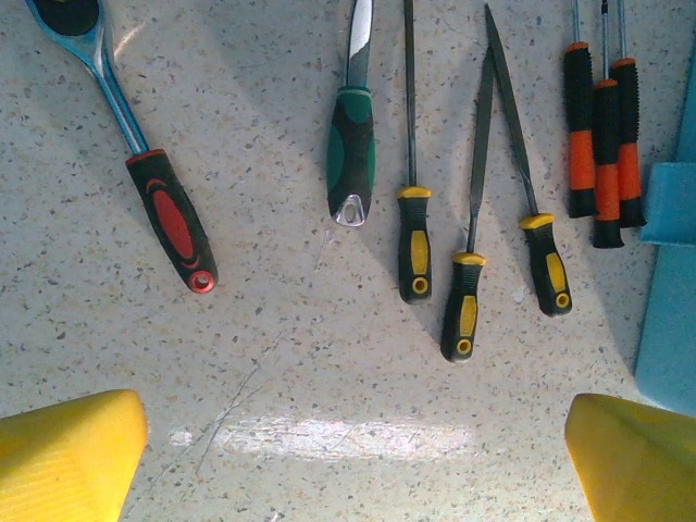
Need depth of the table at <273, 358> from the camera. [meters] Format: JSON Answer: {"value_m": 0.221}
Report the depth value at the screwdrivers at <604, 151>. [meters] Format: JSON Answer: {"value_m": 0.239}
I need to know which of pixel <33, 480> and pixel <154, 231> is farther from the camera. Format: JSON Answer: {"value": "pixel <154, 231>"}
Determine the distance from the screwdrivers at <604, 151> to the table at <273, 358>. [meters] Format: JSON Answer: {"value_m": 0.217}
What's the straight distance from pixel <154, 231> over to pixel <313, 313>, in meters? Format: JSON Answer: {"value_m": 0.087}
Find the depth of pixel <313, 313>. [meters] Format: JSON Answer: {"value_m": 0.223}
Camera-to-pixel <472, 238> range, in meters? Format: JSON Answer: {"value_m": 0.230}
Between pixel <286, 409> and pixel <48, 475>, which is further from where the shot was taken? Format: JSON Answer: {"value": "pixel <286, 409>"}
